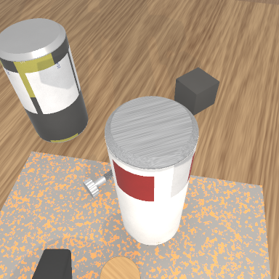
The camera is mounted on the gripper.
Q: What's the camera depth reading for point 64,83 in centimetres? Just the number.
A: 25.8
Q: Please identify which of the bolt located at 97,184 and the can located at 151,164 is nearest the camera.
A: can
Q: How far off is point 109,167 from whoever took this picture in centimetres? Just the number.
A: 29.3
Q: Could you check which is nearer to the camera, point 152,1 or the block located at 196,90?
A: block located at 196,90
